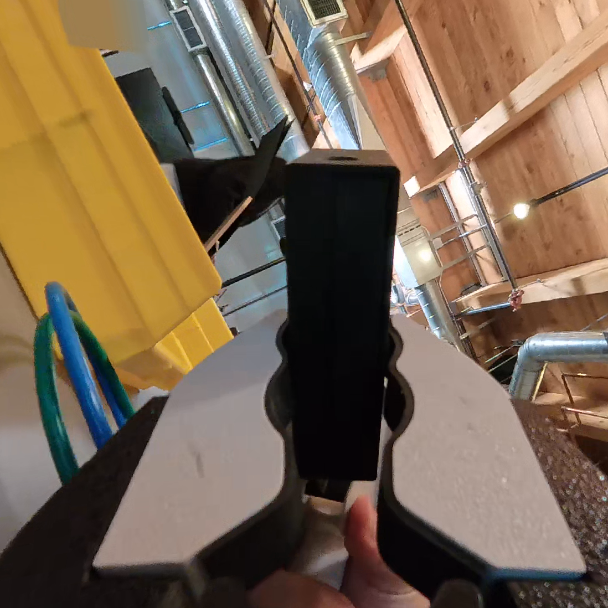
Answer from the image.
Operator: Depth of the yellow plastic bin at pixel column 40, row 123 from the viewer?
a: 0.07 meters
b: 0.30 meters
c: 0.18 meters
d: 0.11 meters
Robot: b
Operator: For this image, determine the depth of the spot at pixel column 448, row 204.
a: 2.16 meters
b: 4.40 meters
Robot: b
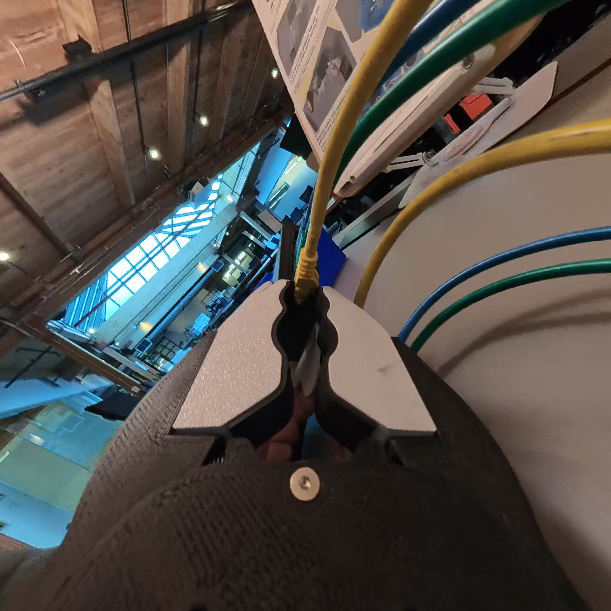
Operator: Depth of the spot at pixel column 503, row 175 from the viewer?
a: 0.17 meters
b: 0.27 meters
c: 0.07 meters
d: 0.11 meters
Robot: b
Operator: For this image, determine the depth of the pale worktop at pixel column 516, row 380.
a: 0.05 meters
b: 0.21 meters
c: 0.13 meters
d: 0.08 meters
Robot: c
